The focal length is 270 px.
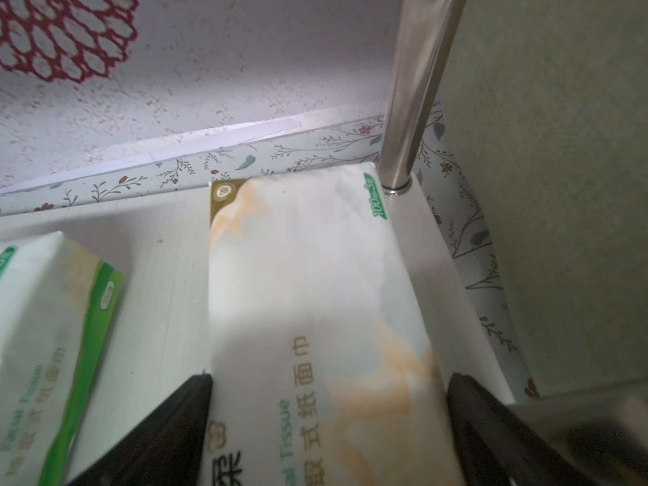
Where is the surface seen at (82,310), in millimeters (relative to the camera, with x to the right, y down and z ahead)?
(-122, 32, 141)

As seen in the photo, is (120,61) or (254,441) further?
(120,61)

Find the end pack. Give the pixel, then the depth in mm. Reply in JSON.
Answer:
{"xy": [315, 315], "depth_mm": 101}

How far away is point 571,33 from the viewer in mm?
84

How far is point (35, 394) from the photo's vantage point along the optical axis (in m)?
0.12

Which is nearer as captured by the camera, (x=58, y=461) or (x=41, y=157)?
(x=58, y=461)

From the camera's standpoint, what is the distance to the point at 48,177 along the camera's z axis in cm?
33.8

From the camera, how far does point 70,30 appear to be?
0.26 m

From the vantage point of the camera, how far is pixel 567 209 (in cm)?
9.8

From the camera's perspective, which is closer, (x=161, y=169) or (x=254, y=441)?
(x=254, y=441)

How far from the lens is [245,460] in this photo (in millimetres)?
80

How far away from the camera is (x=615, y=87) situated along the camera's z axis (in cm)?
7.3

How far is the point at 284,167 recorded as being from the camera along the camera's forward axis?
0.32 metres

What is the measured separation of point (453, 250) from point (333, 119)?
232mm

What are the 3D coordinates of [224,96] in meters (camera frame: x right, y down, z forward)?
(-0.122, -0.169, 0.335)

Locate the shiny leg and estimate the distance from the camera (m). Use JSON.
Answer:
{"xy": [411, 84], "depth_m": 0.146}

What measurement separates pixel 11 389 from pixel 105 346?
0.165ft

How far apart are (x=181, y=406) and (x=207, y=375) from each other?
0.02 metres

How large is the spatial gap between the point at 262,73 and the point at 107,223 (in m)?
0.23
